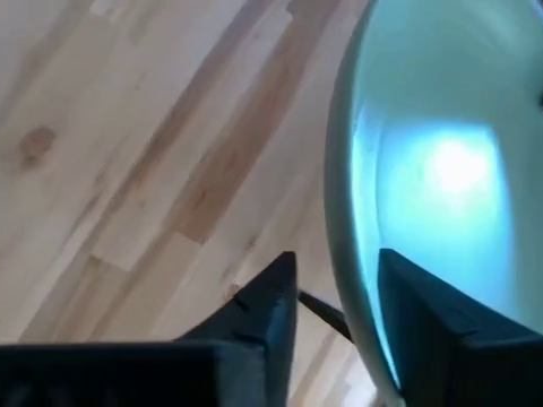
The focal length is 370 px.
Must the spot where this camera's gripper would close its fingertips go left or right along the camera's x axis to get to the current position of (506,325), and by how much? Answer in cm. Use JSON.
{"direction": "right", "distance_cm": 2.1}

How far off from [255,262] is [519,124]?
262mm

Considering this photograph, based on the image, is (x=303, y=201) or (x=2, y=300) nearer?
(x=2, y=300)

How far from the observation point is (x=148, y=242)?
33.0cm

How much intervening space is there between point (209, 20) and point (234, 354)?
33.7cm

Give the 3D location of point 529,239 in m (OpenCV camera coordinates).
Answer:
(0.125, 0.017, 0.166)

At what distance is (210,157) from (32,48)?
0.496ft

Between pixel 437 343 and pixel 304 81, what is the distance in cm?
33.2

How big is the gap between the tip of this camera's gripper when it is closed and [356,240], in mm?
23

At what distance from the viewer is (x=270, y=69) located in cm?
34.8

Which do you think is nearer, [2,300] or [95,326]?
[2,300]

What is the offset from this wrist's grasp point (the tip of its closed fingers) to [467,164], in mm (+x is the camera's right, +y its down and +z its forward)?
(67, -36, 48)

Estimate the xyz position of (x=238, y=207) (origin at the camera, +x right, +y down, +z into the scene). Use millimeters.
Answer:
(-31, 4, 355)

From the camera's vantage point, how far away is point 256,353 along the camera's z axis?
0.05 m

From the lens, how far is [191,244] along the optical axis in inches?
13.54

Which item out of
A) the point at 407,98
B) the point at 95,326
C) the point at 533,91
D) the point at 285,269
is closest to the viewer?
the point at 285,269

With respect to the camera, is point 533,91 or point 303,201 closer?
point 533,91

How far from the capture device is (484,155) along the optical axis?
161 mm

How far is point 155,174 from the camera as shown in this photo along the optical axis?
324 millimetres

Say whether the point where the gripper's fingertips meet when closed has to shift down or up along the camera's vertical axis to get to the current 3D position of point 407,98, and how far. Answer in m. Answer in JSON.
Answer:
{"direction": "up", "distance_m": 0.059}

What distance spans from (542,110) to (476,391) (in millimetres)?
181

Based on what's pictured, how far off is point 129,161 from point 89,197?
0.139ft

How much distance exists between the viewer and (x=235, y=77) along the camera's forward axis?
338mm

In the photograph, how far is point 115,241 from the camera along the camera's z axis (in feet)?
1.05

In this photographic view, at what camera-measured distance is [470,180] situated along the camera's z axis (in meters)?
0.15

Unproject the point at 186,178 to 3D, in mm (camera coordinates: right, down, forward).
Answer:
(-75, -23, 334)

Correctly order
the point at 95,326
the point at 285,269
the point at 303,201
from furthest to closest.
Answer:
the point at 303,201 → the point at 95,326 → the point at 285,269
